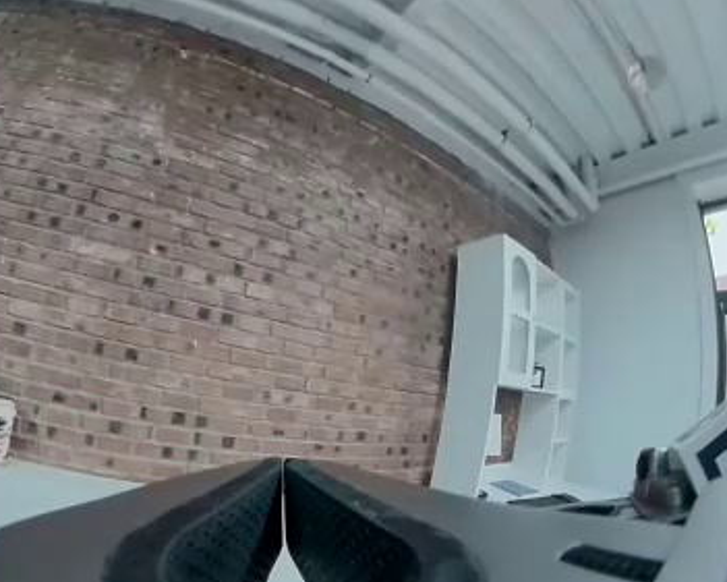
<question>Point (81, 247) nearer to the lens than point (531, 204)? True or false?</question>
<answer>true</answer>
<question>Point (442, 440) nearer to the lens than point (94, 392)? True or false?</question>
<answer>false</answer>
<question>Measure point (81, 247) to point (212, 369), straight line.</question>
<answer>approx. 22.3 in</answer>
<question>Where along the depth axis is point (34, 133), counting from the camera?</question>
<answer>approx. 23.7 in</answer>
